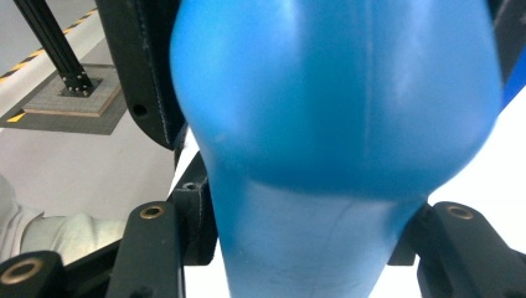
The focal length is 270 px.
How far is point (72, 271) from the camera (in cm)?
6.4
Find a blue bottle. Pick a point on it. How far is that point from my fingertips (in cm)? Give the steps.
Where the fingertips would meet: at (283, 164), depth ≈ 11.2 cm
Blue bottle: at (339, 91), depth ≈ 4.0 cm
Ahead = object depth - fingertip depth = 4.0 - 11.2 = -7.2 cm
Right of the fingertips ≈ 0.2 cm
Down from the fingertips ≈ -1.5 cm
Straight-line distance = √(ahead² + right² + down²) = √((-7.2)² + 0.2² + (-1.5)²) = 7.4 cm
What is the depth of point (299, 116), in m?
0.041
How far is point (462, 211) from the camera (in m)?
0.072
